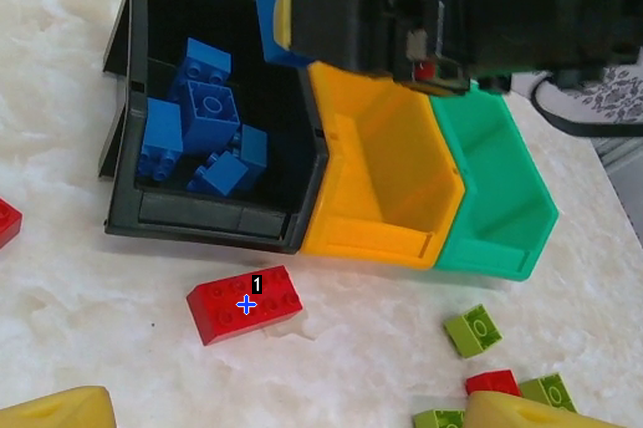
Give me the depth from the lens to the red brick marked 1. 11.3 in.
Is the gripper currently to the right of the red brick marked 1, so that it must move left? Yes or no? Yes.
